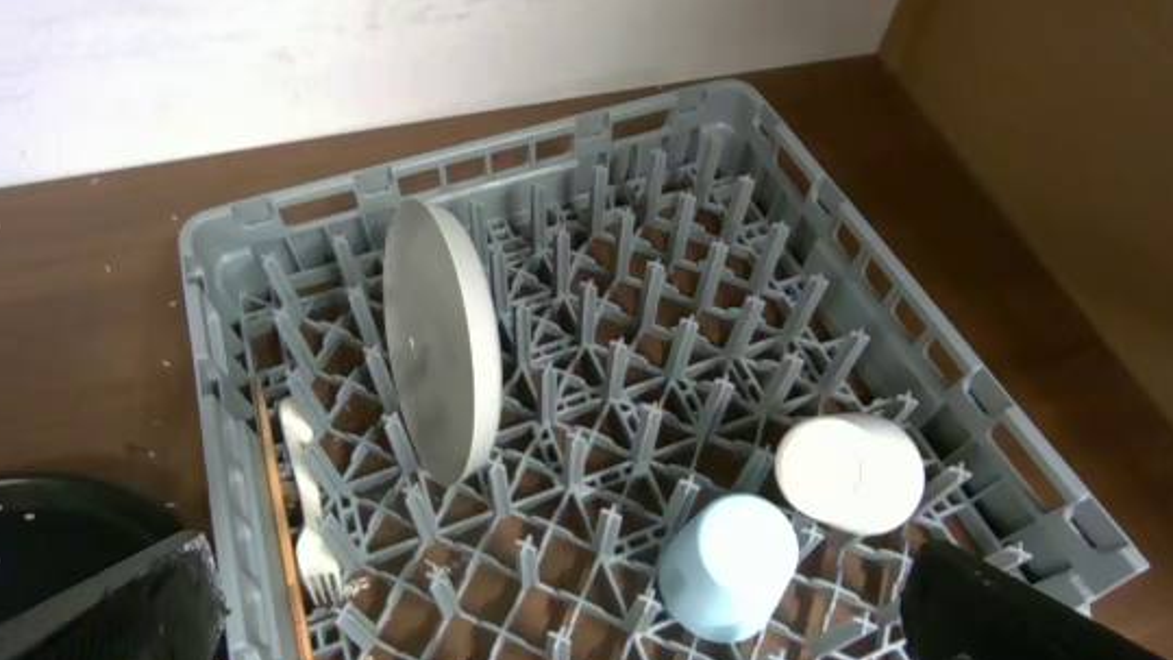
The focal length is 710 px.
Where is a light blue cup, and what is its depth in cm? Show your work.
Location: (727, 563)
Edge pixels: (676, 536), (782, 596)
Span in the image = sqrt((782 - 676)**2 + (596 - 536)**2) = 122 px
True span ~ 6.6 cm
Depth = focal length * true span / span in the image = 710 * 6.6 / 122 = 38.4 cm
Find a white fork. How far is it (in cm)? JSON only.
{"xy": [314, 534], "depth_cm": 47.4}
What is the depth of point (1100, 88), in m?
0.58
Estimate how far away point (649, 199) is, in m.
0.65
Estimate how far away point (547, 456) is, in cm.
51.9
